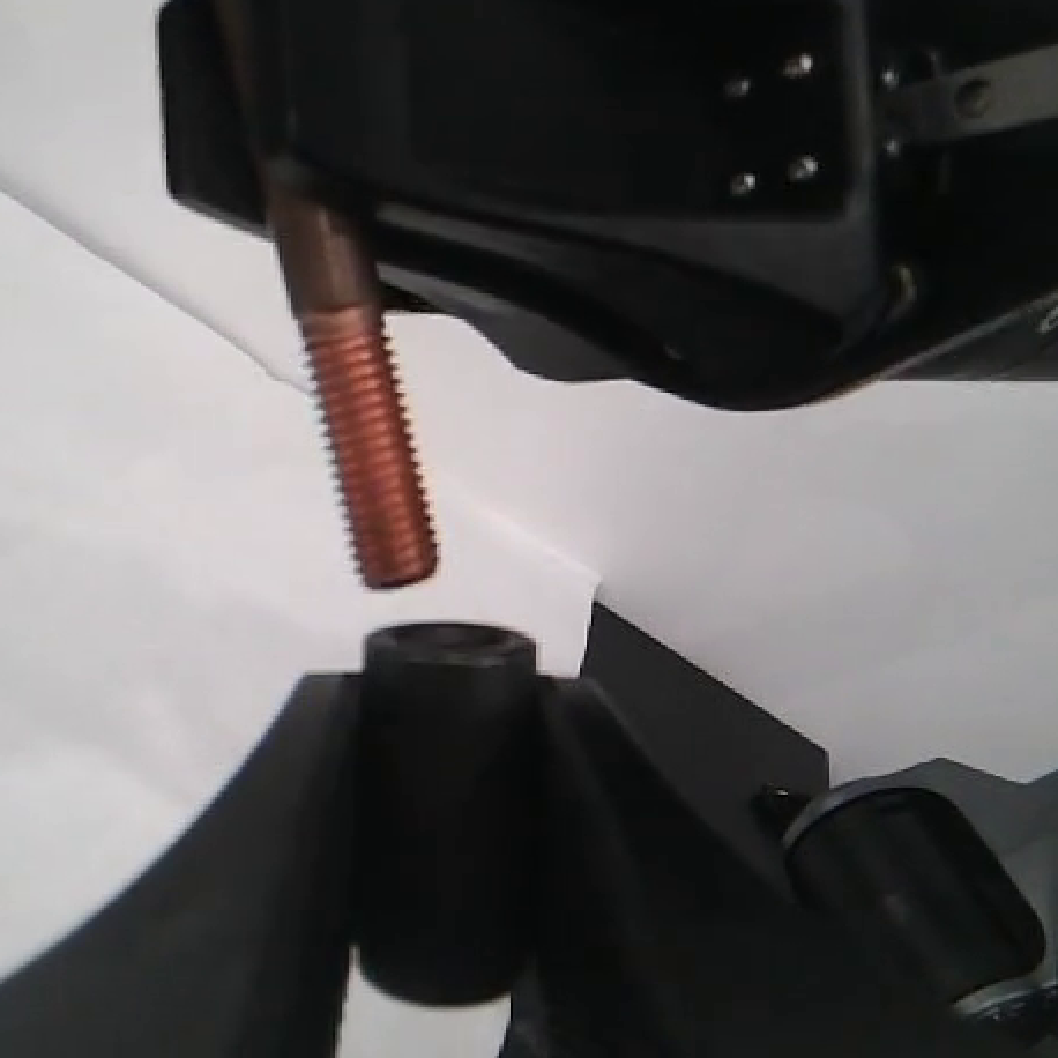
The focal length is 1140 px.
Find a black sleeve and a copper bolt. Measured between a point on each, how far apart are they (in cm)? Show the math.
Black sleeve: at (442, 816), depth ≈ 10.2 cm
Copper bolt: at (370, 444), depth ≈ 10.7 cm
Gap in the image plane ≈ 3.4 cm
Depth gap = 10.7 - 10.2 = 0.5 cm
Straight-line distance = √(gap in the image plane² + depth gap²) = √(3.4² + 0.5²) = 3.4 cm
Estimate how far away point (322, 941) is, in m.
0.09
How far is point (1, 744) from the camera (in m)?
0.44
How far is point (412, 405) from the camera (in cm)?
72.9
